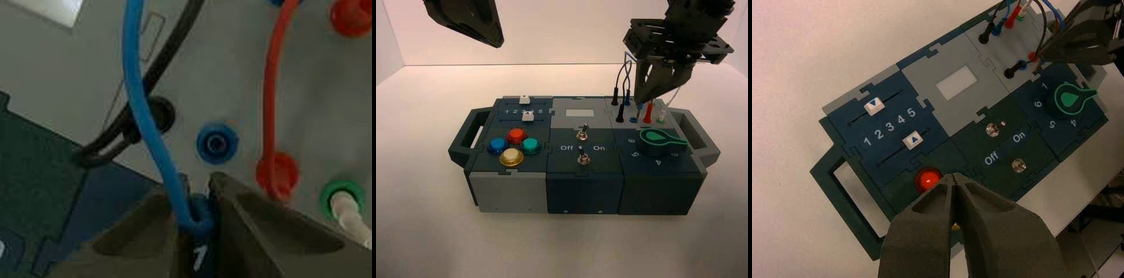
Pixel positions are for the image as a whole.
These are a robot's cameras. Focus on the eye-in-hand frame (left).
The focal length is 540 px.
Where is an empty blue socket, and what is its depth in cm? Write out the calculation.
Position in the image: (217, 142)
Opposite edges: (202, 159), (231, 129)
Size in the image = √((231 - 202)² + (159 - 129)²) = 42 px
True size ≈ 1.4 cm
Depth = focal length · true size / size in the image = 540 · 1.4 / 42 = 18.0 cm
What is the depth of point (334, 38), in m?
0.17
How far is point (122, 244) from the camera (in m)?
0.09
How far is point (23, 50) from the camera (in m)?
0.20
